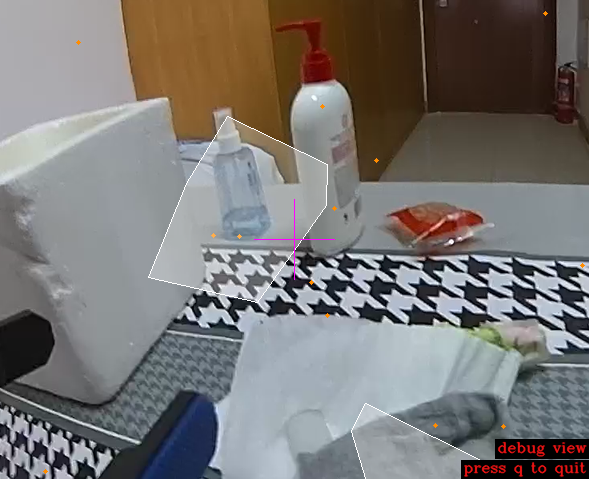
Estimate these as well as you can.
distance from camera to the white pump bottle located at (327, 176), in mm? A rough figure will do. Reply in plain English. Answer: From where the picture was taken, the white pump bottle located at (327, 176) is about 400mm away.
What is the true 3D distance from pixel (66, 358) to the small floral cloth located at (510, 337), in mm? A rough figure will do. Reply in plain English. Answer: The real-world distance between pixel (66, 358) and the small floral cloth located at (510, 337) is approximately 273mm.
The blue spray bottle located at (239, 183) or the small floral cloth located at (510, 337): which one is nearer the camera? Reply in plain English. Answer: When the blue spray bottle located at (239, 183) and the small floral cloth located at (510, 337) are compared by distance to the camera, the closer is the small floral cloth.
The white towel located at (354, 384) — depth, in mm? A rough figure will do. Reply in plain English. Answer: The distance between the lens and the white towel located at (354, 384) is 263mm.
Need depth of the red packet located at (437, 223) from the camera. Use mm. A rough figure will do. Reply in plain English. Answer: From where the picture was taken, the red packet located at (437, 223) is about 396mm away.
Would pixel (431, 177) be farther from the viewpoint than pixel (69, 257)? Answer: Yes.
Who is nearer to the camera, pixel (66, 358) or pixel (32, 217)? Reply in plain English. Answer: Of pixel (66, 358) and pixel (32, 217), the lower depth value goes to pixel (32, 217).
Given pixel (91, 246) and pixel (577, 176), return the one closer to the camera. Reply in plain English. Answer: Out of pixel (91, 246) and pixel (577, 176), closest to the camera is pixel (91, 246).
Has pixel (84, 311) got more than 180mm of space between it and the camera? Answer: Yes.
